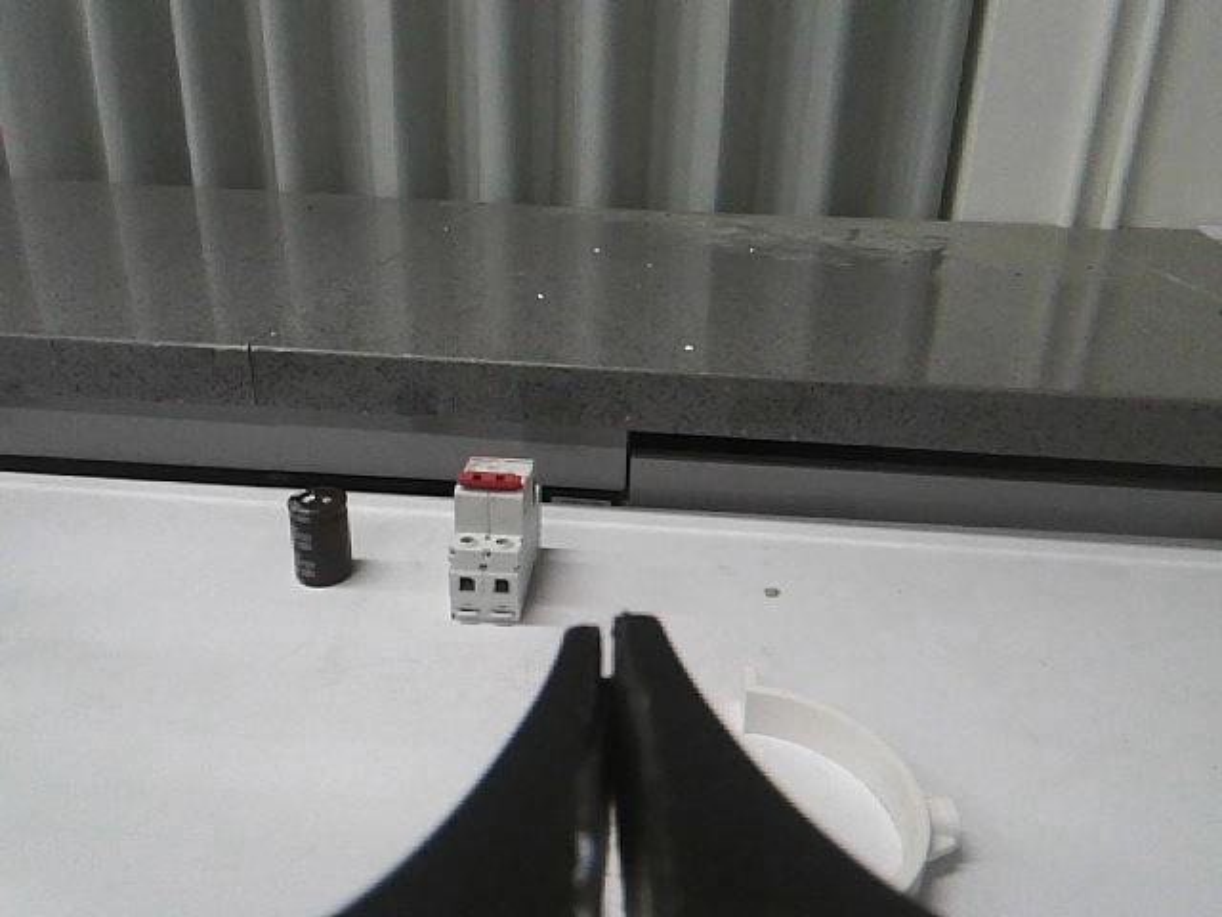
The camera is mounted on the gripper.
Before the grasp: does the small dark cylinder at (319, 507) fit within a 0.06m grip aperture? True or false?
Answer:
True.
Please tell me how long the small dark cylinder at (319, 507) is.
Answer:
Roughly 0.051m.
